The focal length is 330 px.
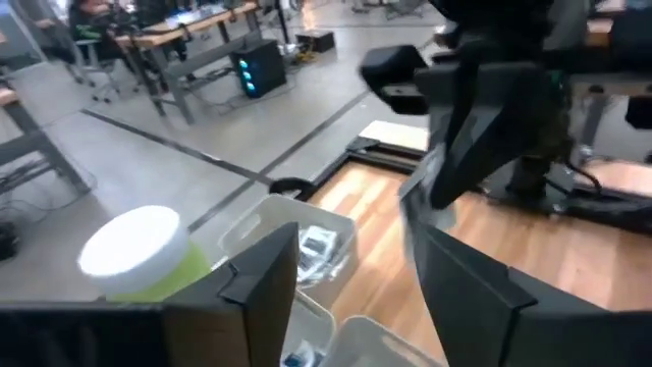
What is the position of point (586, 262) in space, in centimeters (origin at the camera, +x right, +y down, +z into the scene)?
(36.4, 10.8, 46.1)

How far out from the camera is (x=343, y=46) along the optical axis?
4.610 meters

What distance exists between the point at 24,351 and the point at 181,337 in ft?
0.054

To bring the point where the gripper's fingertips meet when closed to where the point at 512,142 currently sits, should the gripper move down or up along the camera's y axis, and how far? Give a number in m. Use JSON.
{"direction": "up", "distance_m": 0.043}

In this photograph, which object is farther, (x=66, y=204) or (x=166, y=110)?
(x=166, y=110)

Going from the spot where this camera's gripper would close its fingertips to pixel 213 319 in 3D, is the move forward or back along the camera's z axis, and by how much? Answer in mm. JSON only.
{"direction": "back", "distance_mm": 64}

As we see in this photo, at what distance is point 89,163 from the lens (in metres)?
3.105

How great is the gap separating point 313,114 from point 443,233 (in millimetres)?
3025

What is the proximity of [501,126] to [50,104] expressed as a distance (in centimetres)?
581.8

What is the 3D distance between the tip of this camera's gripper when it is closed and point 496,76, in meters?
0.115

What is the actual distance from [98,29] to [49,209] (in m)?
2.350

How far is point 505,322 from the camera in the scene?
61 mm

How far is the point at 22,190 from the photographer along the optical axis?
2.709 metres

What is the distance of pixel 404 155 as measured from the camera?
0.732 meters

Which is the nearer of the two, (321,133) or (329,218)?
(329,218)

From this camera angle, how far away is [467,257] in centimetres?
7.9

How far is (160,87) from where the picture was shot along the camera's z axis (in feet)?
12.519

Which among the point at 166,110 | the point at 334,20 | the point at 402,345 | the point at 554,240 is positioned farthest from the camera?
the point at 334,20

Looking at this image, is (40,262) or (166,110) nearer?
(40,262)

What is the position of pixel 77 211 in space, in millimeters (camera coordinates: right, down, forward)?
(-1899, 193, 2474)

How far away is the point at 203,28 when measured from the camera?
3.164 metres

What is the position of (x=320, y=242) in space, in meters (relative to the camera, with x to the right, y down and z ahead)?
(-0.013, 0.090, 0.532)

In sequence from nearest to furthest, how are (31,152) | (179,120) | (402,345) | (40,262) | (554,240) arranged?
(402,345) → (554,240) → (40,262) → (31,152) → (179,120)

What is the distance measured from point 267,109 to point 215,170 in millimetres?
1049

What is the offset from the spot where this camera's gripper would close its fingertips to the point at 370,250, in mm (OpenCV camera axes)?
(60, 88, 443)

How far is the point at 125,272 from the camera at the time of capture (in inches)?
12.56

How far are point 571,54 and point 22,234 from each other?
3.218 m
